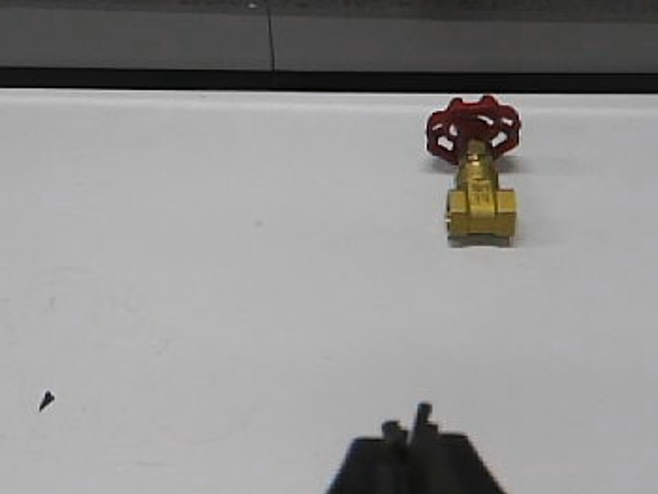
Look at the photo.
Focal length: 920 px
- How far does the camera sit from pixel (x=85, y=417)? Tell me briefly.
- Maybe 40.1 centimeters.
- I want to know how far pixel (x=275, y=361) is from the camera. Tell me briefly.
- Depth: 42.0 centimeters.
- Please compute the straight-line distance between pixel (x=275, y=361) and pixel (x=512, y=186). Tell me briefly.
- Just about 17.2 centimeters.
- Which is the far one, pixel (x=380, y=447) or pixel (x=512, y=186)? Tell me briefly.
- Pixel (x=512, y=186) is farther.
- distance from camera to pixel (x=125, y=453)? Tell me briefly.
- Estimated at 38.7 centimeters.
